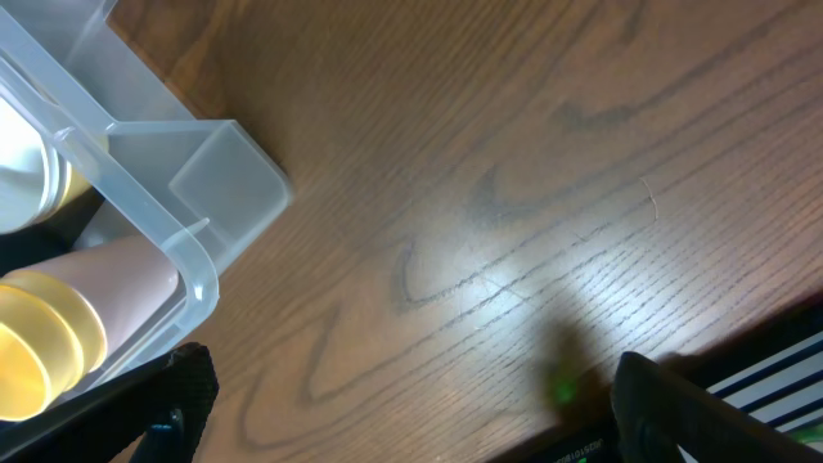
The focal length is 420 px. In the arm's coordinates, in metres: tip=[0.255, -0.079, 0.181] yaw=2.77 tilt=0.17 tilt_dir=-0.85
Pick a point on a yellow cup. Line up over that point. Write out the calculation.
Yellow cup: pixel (53, 335)
Going straight down, the gripper lands at: (453, 182)
Offset right in the picture ~ -0.196 m
Offset up in the picture ~ -0.060 m
Picture right, in the arm's axes = (cos(yaw), sin(yaw)) = (cos(2.77), sin(2.77)) = (-0.932, 0.363)
Picture up, in the arm's axes = (-sin(yaw), cos(yaw)) = (-0.363, -0.932)
Move = offset right * picture right + offset up * picture up = -0.196 * (-0.932, 0.363) + (-0.060) * (-0.363, -0.932) = (0.204, -0.015) m
Target = tip + move = (0.255, -0.079) + (0.204, -0.015) = (0.459, -0.094) m
Distance to move = sqrt(0.204**2 + (-0.015)**2) = 0.205 m
Lined up already (within 0.02 m)? 0.205 >= 0.02, so no
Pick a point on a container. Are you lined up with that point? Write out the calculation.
Container: pixel (187, 179)
Going straight down, the gripper lands at: (453, 182)
Offset right in the picture ~ -0.192 m
Offset up in the picture ~ -0.005 m
Picture right, in the arm's axes = (cos(yaw), sin(yaw)) = (cos(2.77), sin(2.77)) = (-0.932, 0.363)
Picture up, in the arm's axes = (-sin(yaw), cos(yaw)) = (-0.363, -0.932)
Move = offset right * picture right + offset up * picture up = -0.192 * (-0.932, 0.363) + (-0.005) * (-0.363, -0.932) = (0.181, -0.065) m
Target = tip + move = (0.255, -0.079) + (0.181, -0.065) = (0.436, -0.144) m
Distance to move = sqrt(0.181**2 + (-0.065)**2) = 0.192 m
Lined up (within 0.02 m)? 0.192 >= 0.02, so no
